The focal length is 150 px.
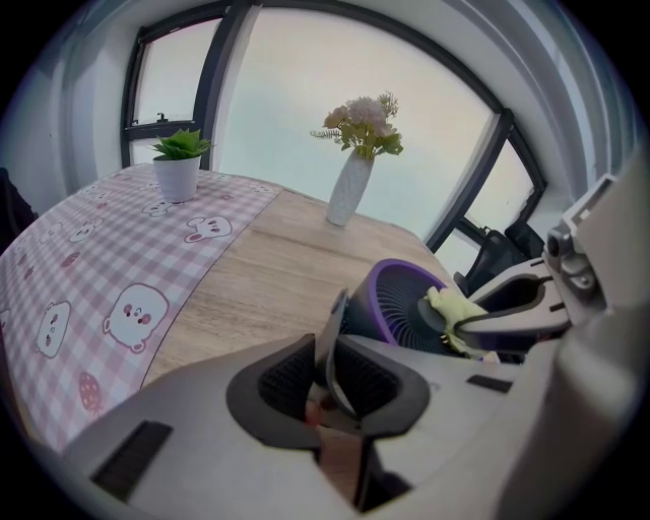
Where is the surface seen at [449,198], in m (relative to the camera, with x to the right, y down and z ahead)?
(0.874, -0.427, 0.852)

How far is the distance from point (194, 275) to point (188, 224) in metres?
0.130

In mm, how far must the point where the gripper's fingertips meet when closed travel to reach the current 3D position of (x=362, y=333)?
28

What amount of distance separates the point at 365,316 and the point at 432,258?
0.517 m

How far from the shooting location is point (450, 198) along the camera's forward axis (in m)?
0.850

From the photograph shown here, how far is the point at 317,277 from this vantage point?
23.4cm

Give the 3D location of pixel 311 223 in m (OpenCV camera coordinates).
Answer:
(-0.031, -0.086, 0.362)

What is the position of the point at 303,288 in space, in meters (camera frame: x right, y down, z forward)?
(-0.029, 0.041, 0.210)

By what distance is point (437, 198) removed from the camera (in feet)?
2.829

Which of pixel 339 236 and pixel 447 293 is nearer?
pixel 447 293

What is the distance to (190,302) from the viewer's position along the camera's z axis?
137 mm

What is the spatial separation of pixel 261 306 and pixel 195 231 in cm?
18.7

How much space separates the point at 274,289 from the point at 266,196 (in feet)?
1.059

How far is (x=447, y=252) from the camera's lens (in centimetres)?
106.0

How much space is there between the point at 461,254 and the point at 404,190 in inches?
32.32

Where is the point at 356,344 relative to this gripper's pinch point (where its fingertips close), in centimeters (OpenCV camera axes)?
(1.3, 0.2, -1.9)

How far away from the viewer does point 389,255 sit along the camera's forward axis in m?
0.377

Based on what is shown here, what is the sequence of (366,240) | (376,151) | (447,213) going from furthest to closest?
(447,213) > (366,240) > (376,151)

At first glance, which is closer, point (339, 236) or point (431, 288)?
point (431, 288)

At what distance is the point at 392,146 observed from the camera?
254 millimetres

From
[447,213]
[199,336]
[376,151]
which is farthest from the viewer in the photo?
[447,213]

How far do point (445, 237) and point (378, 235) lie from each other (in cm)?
86.8

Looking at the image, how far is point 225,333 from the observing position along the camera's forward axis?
131 millimetres

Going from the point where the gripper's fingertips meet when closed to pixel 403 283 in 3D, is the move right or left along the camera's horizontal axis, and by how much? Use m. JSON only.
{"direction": "right", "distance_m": 0.084}

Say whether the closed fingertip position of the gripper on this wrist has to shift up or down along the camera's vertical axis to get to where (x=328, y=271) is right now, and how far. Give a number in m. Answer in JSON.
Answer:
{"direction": "up", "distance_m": 0.033}

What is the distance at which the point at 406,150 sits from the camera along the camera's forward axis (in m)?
0.711

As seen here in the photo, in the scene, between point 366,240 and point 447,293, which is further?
point 366,240
